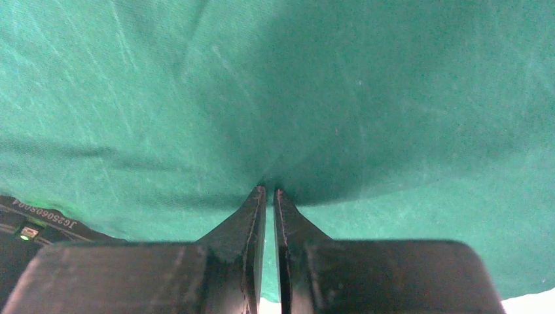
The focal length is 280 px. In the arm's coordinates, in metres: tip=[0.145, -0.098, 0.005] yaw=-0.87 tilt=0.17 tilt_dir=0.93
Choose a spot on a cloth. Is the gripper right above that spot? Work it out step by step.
Cloth: at (294, 85)
Spot straight below the gripper: (268, 194)
Gap right in the image ≈ 0.011 m
Gap up in the image ≈ 0.063 m
Image right, in the arm's axes = (cos(yaw), sin(yaw)) = (cos(-0.87), sin(-0.87)) = (0.645, -0.764)
Image up, in the arm's axes = (-sin(yaw), cos(yaw)) = (0.764, 0.645)
Move = gap right × image right + gap up × image up = 0.011 × (0.645, -0.764) + 0.063 × (0.764, 0.645) = (0.055, 0.032) m
Goal = tip + move = (0.145, -0.098) + (0.055, 0.032) = (0.200, -0.066) m
Distance to move = √(0.055² + 0.032²) = 0.064 m
Lined up (within 0.02 m)? 0.064 ≥ 0.02, so no
